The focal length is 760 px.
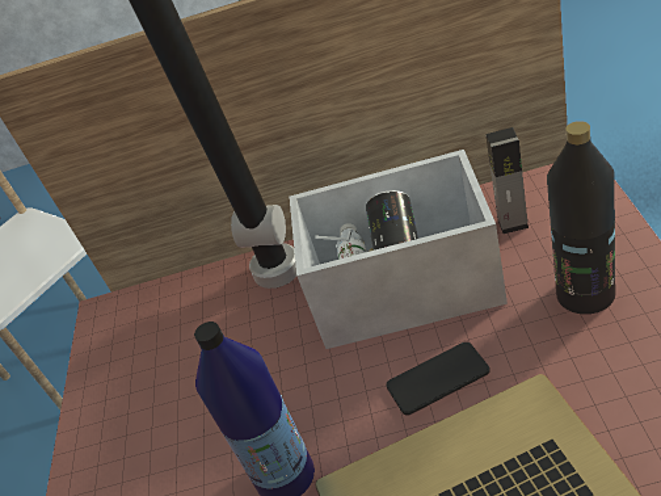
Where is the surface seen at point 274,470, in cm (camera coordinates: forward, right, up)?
(98.7, -7.3, -29.1)

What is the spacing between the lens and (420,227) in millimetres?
1328

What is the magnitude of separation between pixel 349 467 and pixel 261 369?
0.755ft

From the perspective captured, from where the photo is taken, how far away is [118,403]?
1256mm

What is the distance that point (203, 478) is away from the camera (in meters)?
1.102

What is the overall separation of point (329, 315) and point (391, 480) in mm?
280

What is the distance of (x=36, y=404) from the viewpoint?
8.310 ft

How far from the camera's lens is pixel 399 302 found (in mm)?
1175

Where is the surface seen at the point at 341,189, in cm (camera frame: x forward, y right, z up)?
(125.9, 1.9, 9.7)

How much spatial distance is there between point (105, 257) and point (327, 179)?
0.509 metres

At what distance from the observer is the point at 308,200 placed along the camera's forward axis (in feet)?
4.153

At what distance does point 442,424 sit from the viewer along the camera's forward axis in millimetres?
1052

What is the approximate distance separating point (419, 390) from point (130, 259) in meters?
0.803

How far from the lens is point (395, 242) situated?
1.163 m

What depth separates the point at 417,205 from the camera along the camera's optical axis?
1295 mm

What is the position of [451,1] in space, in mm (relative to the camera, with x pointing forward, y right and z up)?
(1377, 221, 447)

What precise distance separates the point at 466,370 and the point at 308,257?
0.307 m
